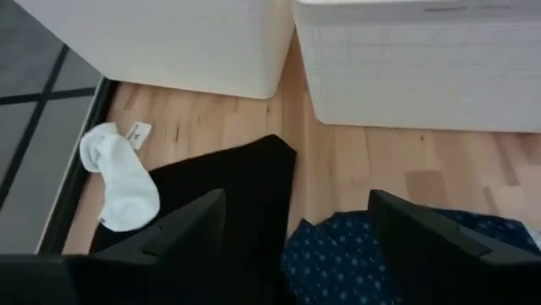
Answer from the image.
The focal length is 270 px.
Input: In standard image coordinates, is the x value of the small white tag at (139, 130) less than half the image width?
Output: yes
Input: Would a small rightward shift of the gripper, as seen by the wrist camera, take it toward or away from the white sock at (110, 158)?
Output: away from
